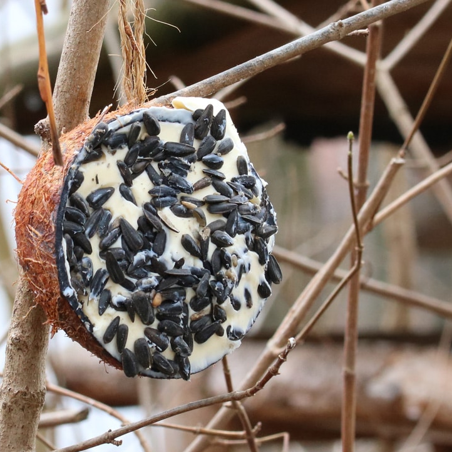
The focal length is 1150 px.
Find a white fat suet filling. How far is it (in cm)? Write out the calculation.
Location: (173, 246)
Endpoints: (157, 109), (193, 370)
Apparent size = √((193 - 157)² + (370 - 109)²) = 263 px
Actual size ≈ 10.6 cm
Distance = focal length × actual size / apparent size = 1150 × 10.6 / 263 = 46.3 cm
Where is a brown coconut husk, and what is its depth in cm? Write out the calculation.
Location: (43, 235)
Endpoints: (54, 332), (61, 138)
Apparent size = √((61 - 54)² + (332 - 138)²) = 194 px
Actual size ≈ 7.5 cm
Distance = focal length × actual size / apparent size = 1150 × 7.5 / 194 = 44.5 cm
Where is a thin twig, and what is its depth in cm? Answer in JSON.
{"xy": [165, 414], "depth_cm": 41.0}
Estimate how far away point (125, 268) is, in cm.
45.6
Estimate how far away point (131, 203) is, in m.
0.458
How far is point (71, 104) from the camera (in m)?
0.467
